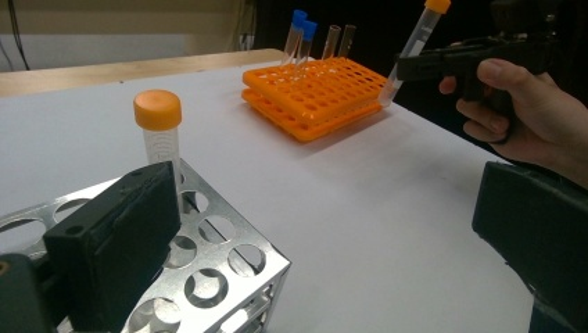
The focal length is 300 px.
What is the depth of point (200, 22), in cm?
164.1
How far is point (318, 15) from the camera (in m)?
1.31
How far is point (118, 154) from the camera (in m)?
0.29
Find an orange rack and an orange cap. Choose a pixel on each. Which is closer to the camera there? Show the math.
Orange rack: at (312, 99), depth ≈ 37.5 cm
Orange cap: at (156, 103), depth ≈ 13.9 cm
Depths: 13.9 < 37.5
Closer to the camera: orange cap
